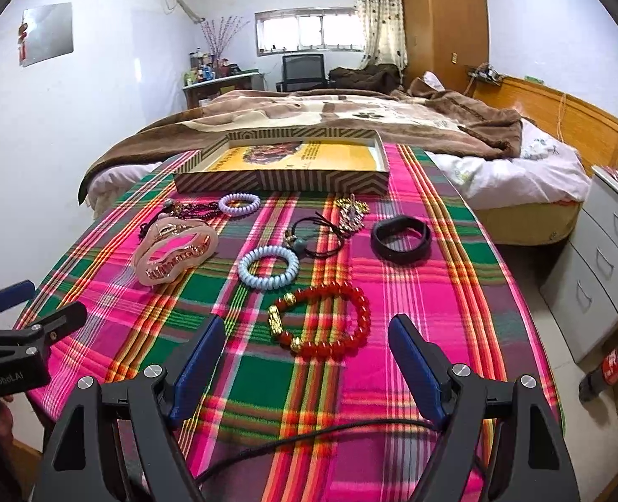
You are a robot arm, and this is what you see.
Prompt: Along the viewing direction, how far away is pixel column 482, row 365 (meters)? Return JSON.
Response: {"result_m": 0.143}

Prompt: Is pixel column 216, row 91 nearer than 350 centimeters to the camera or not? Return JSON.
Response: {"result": true}

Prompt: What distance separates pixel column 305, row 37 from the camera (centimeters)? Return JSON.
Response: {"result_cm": 205.9}

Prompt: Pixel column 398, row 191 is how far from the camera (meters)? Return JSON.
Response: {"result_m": 0.341}

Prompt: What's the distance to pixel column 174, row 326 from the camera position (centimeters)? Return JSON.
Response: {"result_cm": 18.4}

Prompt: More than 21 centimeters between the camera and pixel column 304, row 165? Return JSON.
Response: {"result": true}

